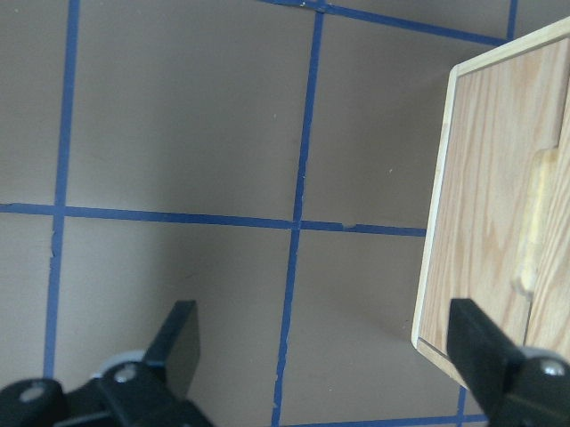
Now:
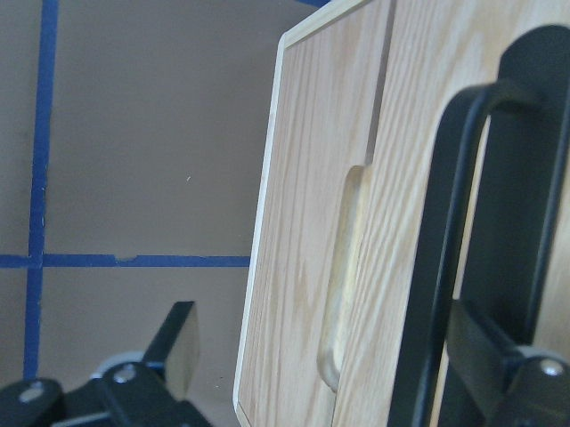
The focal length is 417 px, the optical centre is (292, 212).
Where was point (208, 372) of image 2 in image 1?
[398, 314]
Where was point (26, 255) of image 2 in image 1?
[291, 221]
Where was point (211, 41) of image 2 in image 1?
[408, 74]
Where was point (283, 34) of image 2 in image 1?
[455, 65]
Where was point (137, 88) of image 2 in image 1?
[361, 109]
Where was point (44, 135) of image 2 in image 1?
[306, 142]
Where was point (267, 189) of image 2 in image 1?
[446, 177]
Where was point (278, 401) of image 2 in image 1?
hidden
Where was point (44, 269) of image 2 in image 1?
[301, 230]
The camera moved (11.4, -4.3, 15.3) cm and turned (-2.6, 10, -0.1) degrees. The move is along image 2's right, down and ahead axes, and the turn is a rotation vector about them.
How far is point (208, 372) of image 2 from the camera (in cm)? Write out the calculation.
Same point in image 1: (398, 314)
Lens distortion: small
Without the rotation = (398, 314) rotated by (2.6, -10, 0.1) degrees = (322, 292)
Parallax in x = 322 - 208 = 114 px
Pixels from centre = 322 - 292 = 30 px
Depth = (focal length * move right - pixels from centre * move ahead) / parallax = (417 * 11.4 - 30 * 15.3) / 114 = (4753.8 - 459) / 114 = 4294.8 / 114 = 37.7 cm
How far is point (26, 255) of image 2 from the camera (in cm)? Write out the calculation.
Same point in image 1: (291, 221)
Lens distortion: small
Without the rotation = (291, 221) rotated by (2.6, -10, 0.1) degrees = (217, 202)
Parallax in x = 217 - 26 = 191 px
Pixels from centre = 217 - 292 = -75 px
Depth = (focal length * move right - pixels from centre * move ahead) / parallax = (417 * 11.4 - (-75) * 15.3) / 191 = (4753.8 - (-1147.5)) / 191 = 5901.3 / 191 = 30.9 cm
